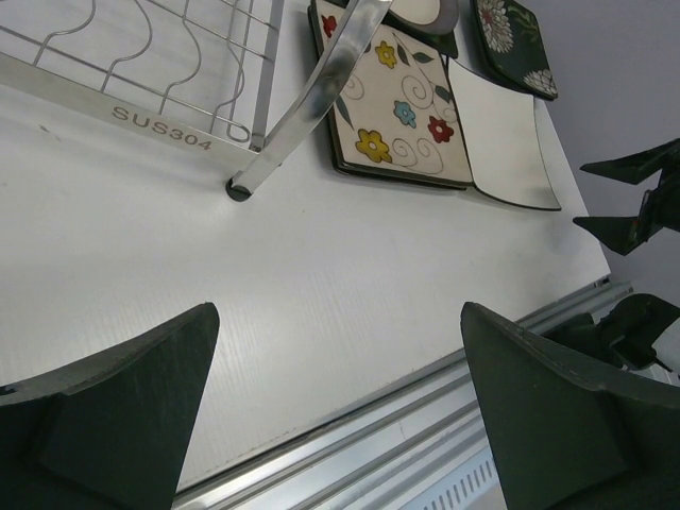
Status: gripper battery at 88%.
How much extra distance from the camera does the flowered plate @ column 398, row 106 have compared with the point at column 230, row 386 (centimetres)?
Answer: about 17.6 cm
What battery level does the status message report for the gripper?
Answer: The gripper battery is at 88%.
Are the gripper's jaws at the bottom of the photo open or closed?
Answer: Open
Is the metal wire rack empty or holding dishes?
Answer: Empty
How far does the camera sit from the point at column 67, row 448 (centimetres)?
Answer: about 6.9 cm
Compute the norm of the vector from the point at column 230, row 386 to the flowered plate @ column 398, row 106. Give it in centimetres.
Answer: about 36.9 cm
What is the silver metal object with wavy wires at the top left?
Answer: It is a metal wire dish rack.
